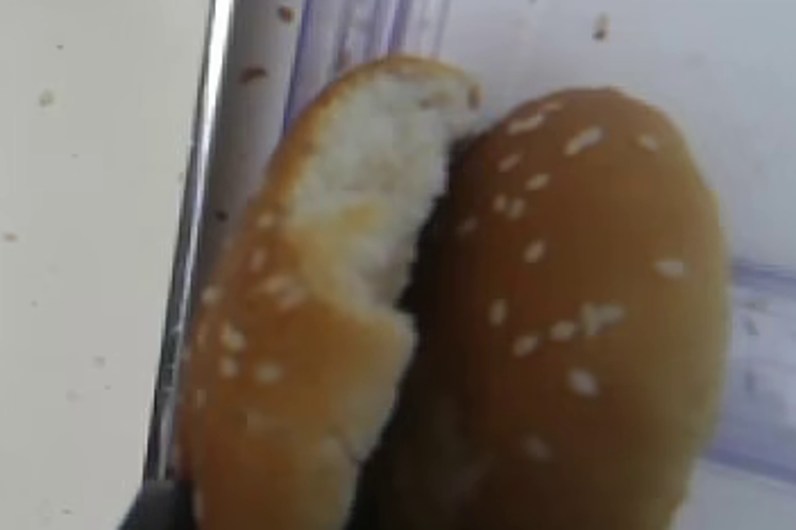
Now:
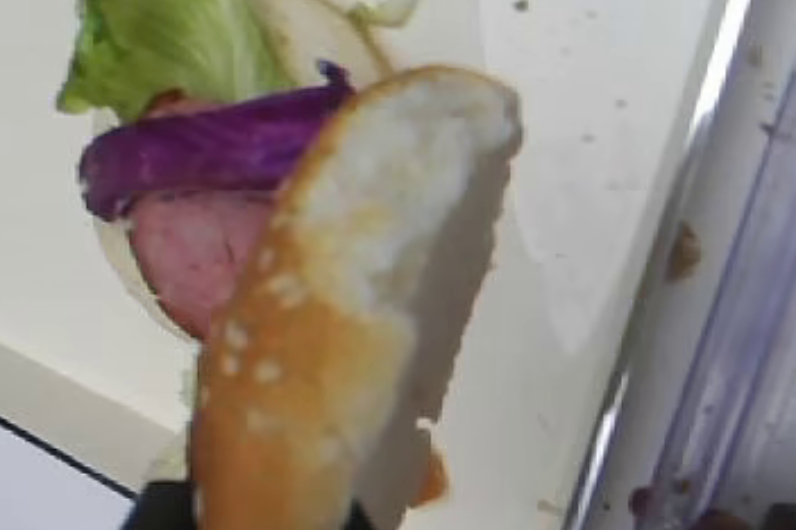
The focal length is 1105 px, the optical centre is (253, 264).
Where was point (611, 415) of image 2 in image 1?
out of view
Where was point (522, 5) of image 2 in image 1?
out of view
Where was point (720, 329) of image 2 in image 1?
out of view
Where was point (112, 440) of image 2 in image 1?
out of view
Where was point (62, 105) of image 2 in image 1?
out of view
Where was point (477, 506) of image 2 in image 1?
out of view
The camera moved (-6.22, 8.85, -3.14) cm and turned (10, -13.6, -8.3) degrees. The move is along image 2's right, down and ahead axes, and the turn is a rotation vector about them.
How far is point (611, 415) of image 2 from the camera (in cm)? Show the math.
Same point in image 1: out of view, so can't triangulate
Estimated depth ≈ 23.6 cm
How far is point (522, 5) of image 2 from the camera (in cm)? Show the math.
Same point in image 1: out of view, so can't triangulate
Estimated depth ≈ 24.5 cm
